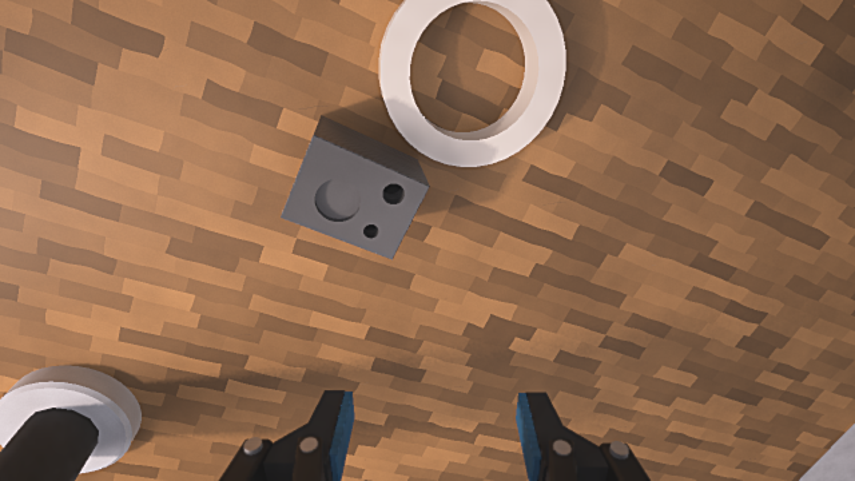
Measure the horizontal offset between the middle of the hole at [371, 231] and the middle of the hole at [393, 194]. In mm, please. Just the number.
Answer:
25
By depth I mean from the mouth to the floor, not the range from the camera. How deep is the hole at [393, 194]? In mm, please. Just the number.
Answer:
19
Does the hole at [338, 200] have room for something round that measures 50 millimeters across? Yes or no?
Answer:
No
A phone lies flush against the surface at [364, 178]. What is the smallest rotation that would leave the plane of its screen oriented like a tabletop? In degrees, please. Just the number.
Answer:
0
